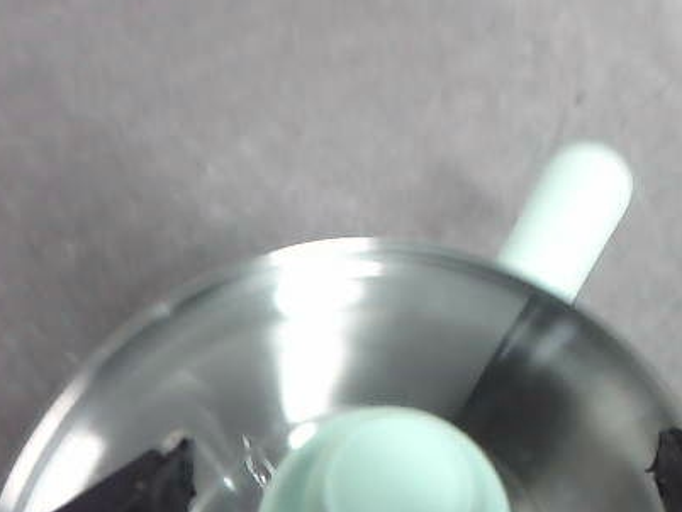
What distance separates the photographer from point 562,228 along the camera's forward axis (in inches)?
9.77

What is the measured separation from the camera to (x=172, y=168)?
1.318 ft

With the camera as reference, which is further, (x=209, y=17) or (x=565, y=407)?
(x=209, y=17)

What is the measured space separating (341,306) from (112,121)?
257 millimetres

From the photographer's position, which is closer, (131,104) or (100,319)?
(100,319)

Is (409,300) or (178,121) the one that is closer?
(409,300)

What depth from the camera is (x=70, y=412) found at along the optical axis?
179 millimetres

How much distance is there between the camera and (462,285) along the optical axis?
0.665 feet

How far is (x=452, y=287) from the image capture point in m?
0.203

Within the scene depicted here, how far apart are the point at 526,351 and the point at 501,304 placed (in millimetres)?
14

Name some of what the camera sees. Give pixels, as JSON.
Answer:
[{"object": "glass lid", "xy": [297, 341]}]

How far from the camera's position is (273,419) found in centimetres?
20.3

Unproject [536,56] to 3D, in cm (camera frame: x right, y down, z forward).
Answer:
(11.7, -12.0, 45.5)

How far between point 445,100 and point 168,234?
0.169 metres

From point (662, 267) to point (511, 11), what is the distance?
0.196m

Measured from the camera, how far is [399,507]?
0.425ft

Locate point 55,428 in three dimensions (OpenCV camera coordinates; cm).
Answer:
(-6.2, 3.8, 17.7)

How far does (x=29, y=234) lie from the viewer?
1.242 feet
